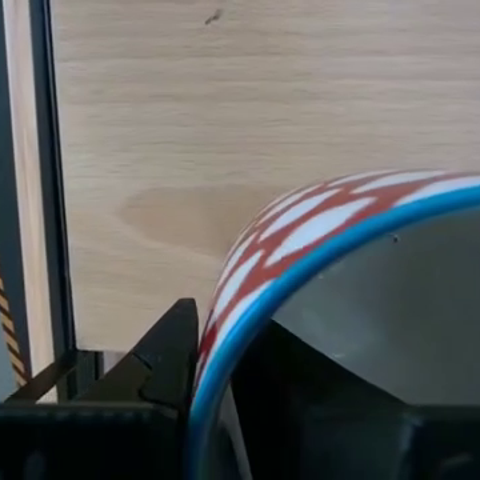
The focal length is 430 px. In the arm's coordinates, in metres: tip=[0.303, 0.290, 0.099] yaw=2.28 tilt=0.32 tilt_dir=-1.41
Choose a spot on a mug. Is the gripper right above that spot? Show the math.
Mug: pixel (424, 268)
Where the gripper would land: (246, 266)
Error right in the picture ≈ 0.062 m
Error up in the picture ≈ 0.003 m
Picture right, in the arm's axes = (cos(yaw), sin(yaw)) = (cos(2.28), sin(2.28)) = (-0.651, 0.759)
Picture up, in the arm's axes = (-sin(yaw), cos(yaw)) = (-0.759, -0.651)
Move = error right · picture right + error up · picture up = 0.062 · (-0.651, 0.759) + 0.003 · (-0.759, -0.651) = (-0.043, 0.045) m
Target = tip + move = (0.303, 0.290) + (-0.043, 0.045) = (0.260, 0.335) m
Distance to move = √((-0.043)² + 0.045²) = 0.062 m
Lined up (within 0.02 m)? 0.062 ≥ 0.02, so no
